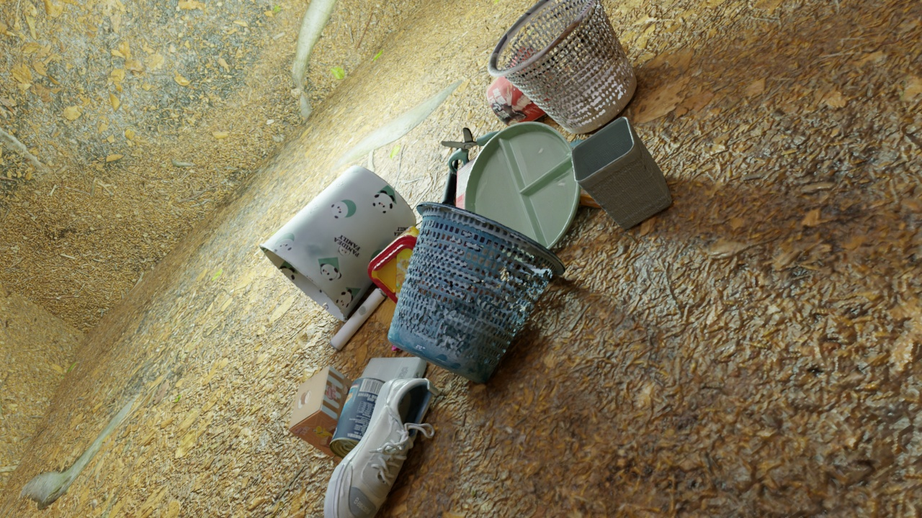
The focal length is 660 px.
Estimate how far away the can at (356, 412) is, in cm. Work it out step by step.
Endpoints: (369, 377), (340, 457)
Real span ≈ 12.8 cm
Span in the image = sqrt((369 - 340)^2 + (457 - 377)^2) = 85 px
Distance = focal length * real span / span in the image = 660 * 12.8 / 85 = 99.4 cm
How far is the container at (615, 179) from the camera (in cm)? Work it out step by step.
Endpoints: (592, 134), (648, 218)
Real span ≈ 13.7 cm
Span in the image = sqrt((648 - 592)^2 + (218 - 134)^2) = 101 px
Distance = focal length * real span / span in the image = 660 * 13.7 / 101 = 89.5 cm
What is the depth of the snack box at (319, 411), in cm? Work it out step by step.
Endpoints: (331, 367), (313, 446)
Real span ≈ 13.1 cm
Span in the image = sqrt((331 - 313)^2 + (446 - 367)^2) = 81 px
Distance = focal length * real span / span in the image = 660 * 13.1 / 81 = 106.7 cm
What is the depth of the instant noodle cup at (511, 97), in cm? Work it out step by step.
Endpoints: (520, 47), (534, 120)
Real span ≈ 14.7 cm
Span in the image = sqrt((534 - 520)^2 + (120 - 47)^2) = 74 px
Distance = focal length * real span / span in the image = 660 * 14.7 / 74 = 131.1 cm
